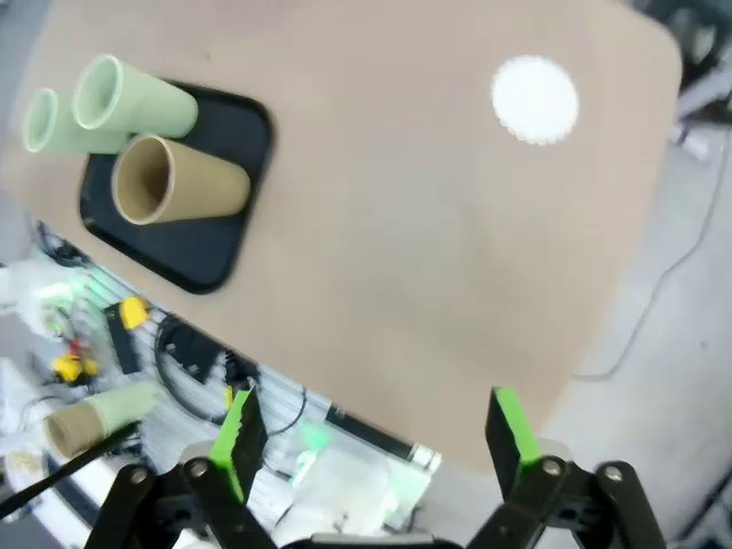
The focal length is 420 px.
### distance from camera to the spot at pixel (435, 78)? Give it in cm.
42.3

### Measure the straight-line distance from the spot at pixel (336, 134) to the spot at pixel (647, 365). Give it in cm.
128.7

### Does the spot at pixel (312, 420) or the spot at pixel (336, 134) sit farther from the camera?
spot at pixel (312, 420)

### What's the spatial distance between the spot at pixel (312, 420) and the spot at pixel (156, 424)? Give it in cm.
38.5

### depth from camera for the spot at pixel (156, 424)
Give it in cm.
77.3

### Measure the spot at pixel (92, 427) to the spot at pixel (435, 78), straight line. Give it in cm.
74.1

